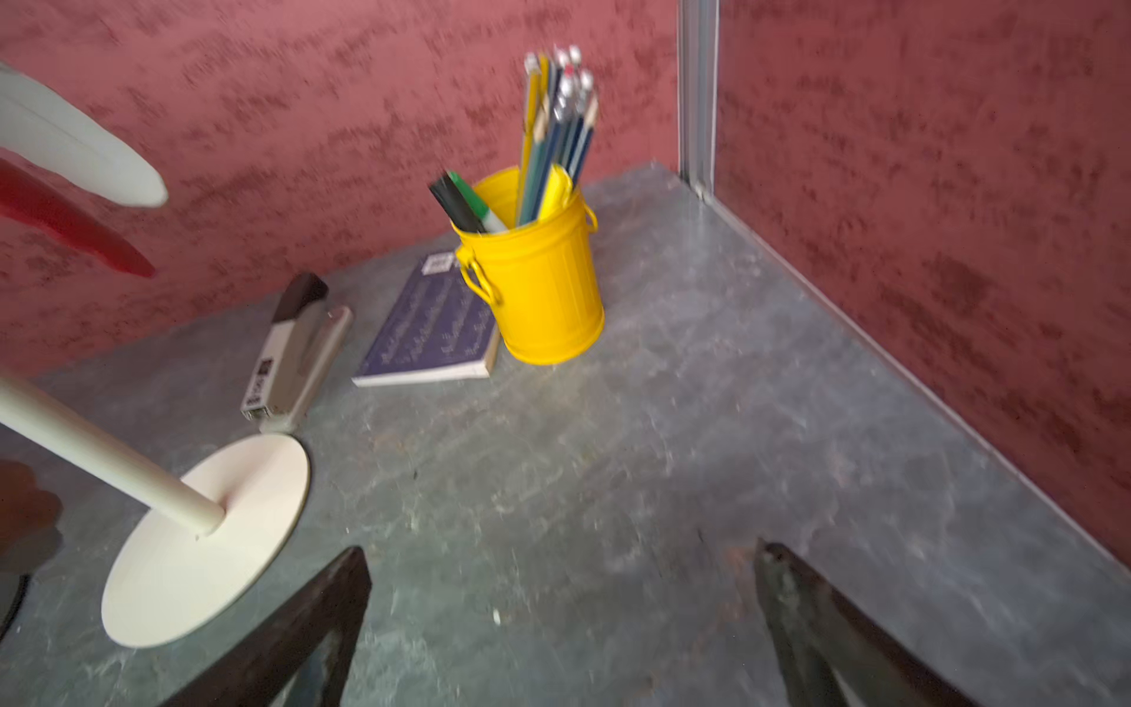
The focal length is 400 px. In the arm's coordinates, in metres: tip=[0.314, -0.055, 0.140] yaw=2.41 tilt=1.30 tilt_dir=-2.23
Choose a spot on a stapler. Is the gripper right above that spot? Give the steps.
Stapler: pixel (308, 327)
Spot straight below the gripper: (631, 684)
Gap right in the picture ≈ -0.269 m
Gap up in the picture ≈ 0.252 m
Picture right, in the arm's axes = (cos(yaw), sin(yaw)) = (cos(2.41), sin(2.41)) = (-0.744, 0.668)
Picture up, in the arm's axes = (-sin(yaw), cos(yaw)) = (-0.668, -0.744)
Move = gap right × picture right + gap up × picture up = -0.269 × (-0.744, 0.668) + 0.252 × (-0.668, -0.744) = (0.032, -0.367) m
Target = tip + move = (0.314, -0.055) + (0.032, -0.367) = (0.346, -0.422) m
Distance to move = √(0.032² + (-0.367)²) = 0.368 m
Lined up (within 0.02 m)? 0.368 ≥ 0.02, so no
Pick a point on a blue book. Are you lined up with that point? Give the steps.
Blue book: pixel (437, 337)
Spot straight below the gripper: (631, 684)
Gap right in the picture ≈ -0.146 m
Gap up in the picture ≈ 0.239 m
Picture right, in the arm's axes = (cos(yaw), sin(yaw)) = (cos(2.41), sin(2.41)) = (-0.744, 0.668)
Picture up, in the arm's axes = (-sin(yaw), cos(yaw)) = (-0.668, -0.744)
Move = gap right × picture right + gap up × picture up = -0.146 × (-0.744, 0.668) + 0.239 × (-0.668, -0.744) = (-0.051, -0.275) m
Target = tip + move = (0.314, -0.055) + (-0.051, -0.275) = (0.263, -0.330) m
Distance to move = √((-0.051)² + (-0.275)²) = 0.280 m
Lined up (within 0.02 m)? 0.280 ≥ 0.02, so no
